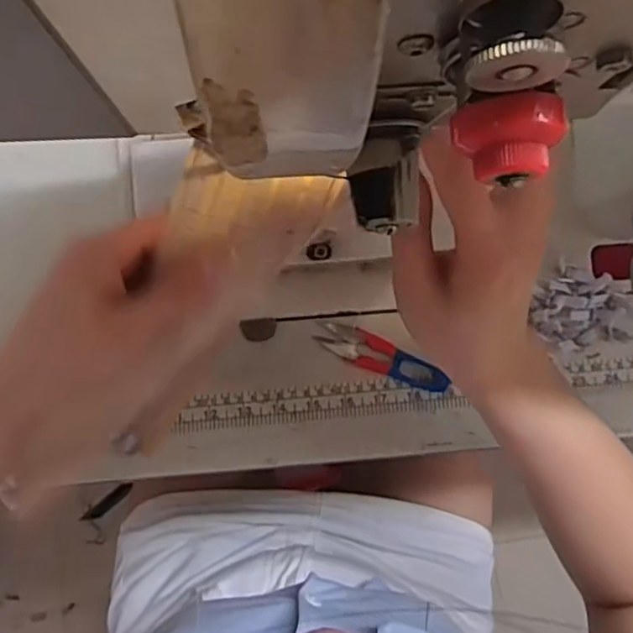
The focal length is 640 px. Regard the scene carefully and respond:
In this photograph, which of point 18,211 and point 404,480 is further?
point 404,480

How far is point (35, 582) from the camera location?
126.2 centimetres

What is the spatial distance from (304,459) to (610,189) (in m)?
0.29

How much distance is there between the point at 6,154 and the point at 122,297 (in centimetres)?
27.0

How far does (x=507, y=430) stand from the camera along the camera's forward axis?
34.6cm

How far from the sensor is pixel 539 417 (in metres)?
0.35

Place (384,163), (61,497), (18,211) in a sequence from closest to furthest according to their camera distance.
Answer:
(384,163) → (18,211) → (61,497)

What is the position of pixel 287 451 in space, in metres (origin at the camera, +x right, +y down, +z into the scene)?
(-0.022, 0.100, 0.477)

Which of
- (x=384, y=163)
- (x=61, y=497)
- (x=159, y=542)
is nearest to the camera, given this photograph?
(x=384, y=163)

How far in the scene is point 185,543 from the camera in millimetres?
624

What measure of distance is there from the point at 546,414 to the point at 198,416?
9.85 inches

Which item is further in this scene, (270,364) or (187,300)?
(270,364)

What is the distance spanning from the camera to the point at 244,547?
61.3 centimetres

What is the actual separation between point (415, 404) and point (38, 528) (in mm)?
1069

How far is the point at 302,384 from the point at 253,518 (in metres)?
0.21

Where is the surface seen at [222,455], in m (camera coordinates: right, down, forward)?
(-0.070, 0.104, 0.477)

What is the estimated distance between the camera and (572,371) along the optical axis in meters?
0.49

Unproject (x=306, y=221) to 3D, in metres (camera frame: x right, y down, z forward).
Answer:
(-0.007, -0.070, 0.473)

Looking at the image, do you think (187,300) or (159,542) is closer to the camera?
(187,300)

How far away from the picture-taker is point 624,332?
49.2 cm

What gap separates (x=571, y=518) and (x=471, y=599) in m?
0.30

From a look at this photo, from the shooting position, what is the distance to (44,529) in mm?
1269

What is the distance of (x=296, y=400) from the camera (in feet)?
1.58
